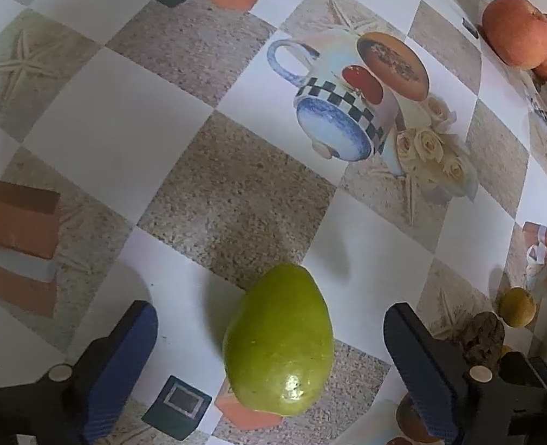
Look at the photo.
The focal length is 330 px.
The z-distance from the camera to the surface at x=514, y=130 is 19.9 cm.
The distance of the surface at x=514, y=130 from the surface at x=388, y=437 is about 22.7 cm.
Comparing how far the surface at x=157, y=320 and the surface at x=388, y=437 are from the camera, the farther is the surface at x=388, y=437.
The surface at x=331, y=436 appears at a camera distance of 12.9 cm.
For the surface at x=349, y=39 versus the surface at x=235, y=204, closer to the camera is the surface at x=235, y=204.
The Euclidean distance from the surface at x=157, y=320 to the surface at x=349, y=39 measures 17.3 cm.
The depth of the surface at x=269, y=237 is 13.7 cm.
